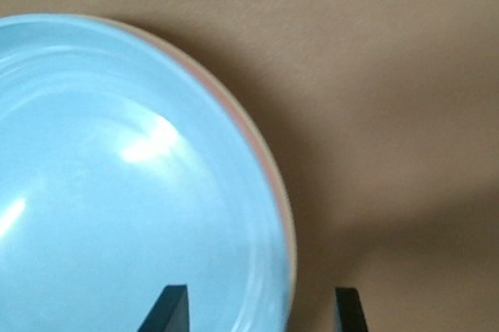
Report fingertip-to-pink plate at (276, 195) range. Answer in mm.
=> 44
